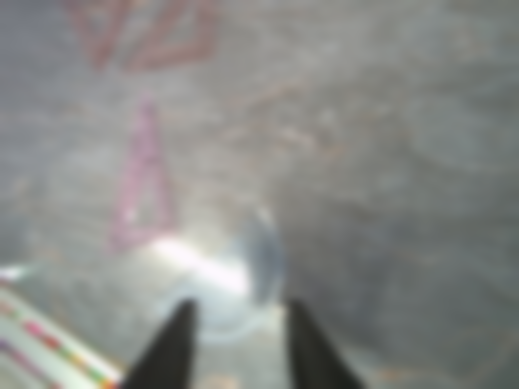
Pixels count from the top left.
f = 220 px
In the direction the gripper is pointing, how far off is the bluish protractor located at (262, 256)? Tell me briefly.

Approximately 5.1 cm.

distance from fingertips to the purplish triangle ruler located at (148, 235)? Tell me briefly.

It's 10.1 cm.

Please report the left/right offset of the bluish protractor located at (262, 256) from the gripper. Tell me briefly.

Best guess: 1.5 cm right.

